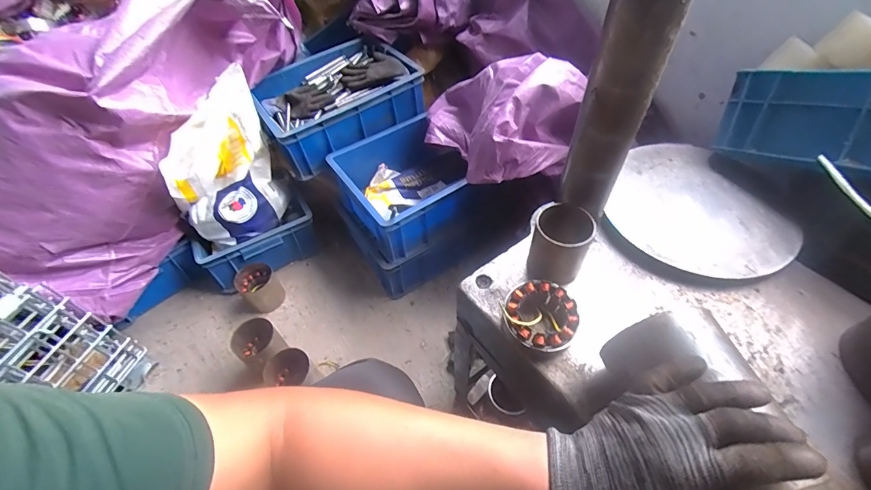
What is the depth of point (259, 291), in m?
0.98
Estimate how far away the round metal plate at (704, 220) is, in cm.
57.5
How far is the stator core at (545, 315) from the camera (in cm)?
47.3
